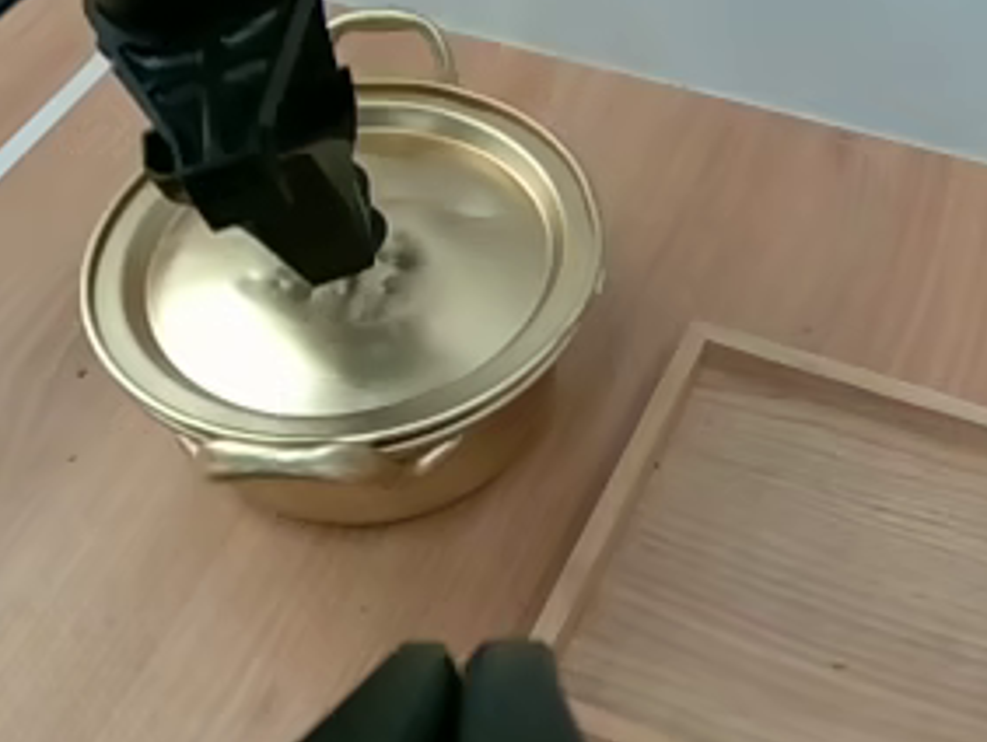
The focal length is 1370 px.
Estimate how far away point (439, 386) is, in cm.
41.4
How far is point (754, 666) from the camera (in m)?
0.42
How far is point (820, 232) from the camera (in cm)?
55.9
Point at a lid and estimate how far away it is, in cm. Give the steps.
Position in the image: (204, 323)
Edge pixels: (117, 374), (585, 178)
Span in pixels = √((585 − 117)² + (374 − 178)²) = 507 px
True span ≈ 16.6 cm
Distance = focal length × true span ÷ span in pixels = 1370 × 16.6 ÷ 507 = 44.9 cm
